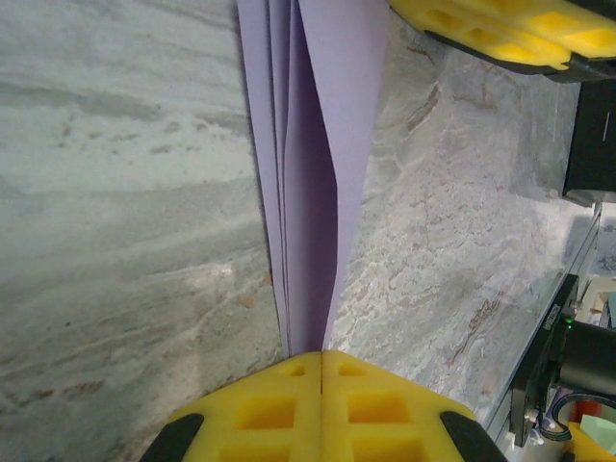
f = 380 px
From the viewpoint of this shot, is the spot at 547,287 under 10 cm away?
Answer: no
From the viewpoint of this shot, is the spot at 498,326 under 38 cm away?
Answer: yes
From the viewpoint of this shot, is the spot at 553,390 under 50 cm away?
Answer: yes
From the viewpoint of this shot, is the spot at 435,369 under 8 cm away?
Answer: no
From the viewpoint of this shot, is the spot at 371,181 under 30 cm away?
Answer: yes
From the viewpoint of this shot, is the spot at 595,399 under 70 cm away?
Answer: yes
